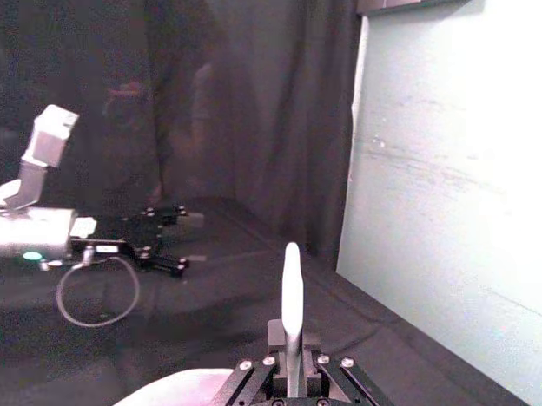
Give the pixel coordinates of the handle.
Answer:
[292, 288]

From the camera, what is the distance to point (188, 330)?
0.427 metres

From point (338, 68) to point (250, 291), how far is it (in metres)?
0.621

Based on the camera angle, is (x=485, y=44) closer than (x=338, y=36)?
Yes

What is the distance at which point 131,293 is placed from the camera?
489 mm

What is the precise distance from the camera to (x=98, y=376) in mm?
348

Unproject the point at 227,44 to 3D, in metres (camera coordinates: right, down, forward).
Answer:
(-0.105, -0.381, 0.816)

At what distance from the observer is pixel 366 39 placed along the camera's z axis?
854 mm

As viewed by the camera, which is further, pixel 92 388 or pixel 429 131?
pixel 429 131

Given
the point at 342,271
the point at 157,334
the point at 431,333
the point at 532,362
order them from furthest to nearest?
the point at 342,271
the point at 431,333
the point at 532,362
the point at 157,334

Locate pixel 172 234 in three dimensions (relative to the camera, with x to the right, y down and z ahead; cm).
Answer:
(-20.1, 6.5, 69.6)

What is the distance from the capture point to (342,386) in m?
0.119

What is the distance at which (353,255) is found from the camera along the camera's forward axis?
988mm

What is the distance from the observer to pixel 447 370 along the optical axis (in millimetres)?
389

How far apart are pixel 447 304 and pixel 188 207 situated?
0.646m

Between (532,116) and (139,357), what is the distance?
0.709 metres

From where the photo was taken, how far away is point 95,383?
1.115 feet

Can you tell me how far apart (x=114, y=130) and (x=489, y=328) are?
35.95 inches
